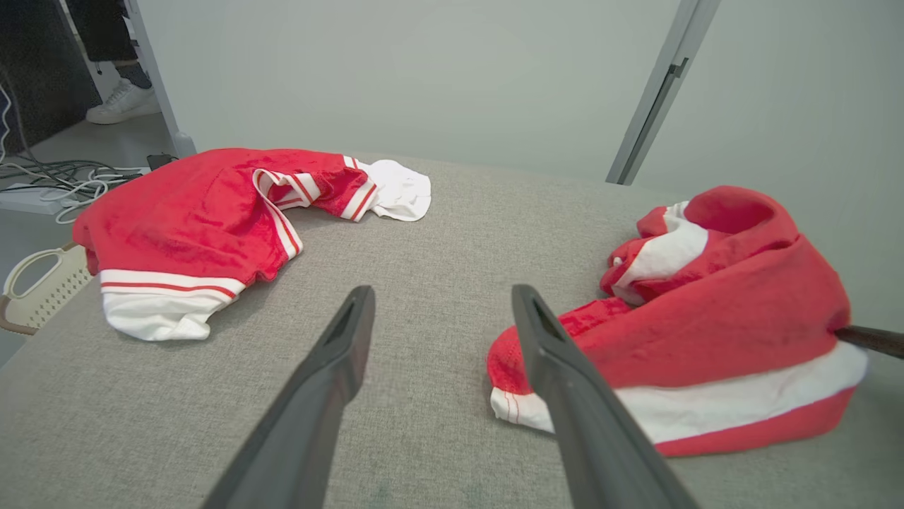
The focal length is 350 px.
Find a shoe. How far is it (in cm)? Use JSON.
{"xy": [130, 103], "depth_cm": 136.7}
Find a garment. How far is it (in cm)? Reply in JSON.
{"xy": [729, 370], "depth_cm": 20.8}
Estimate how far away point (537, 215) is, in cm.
37.4
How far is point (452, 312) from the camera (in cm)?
25.7
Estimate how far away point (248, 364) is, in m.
0.213
